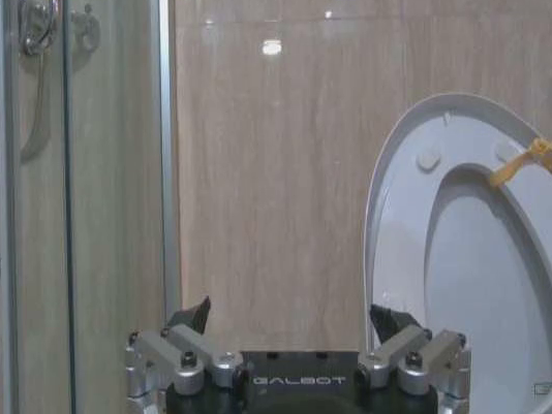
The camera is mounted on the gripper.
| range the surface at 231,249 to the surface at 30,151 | 48.8 cm |
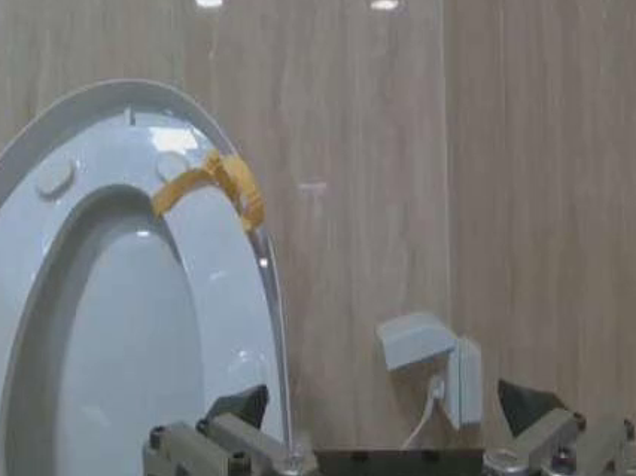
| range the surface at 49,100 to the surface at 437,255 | 68.4 cm |
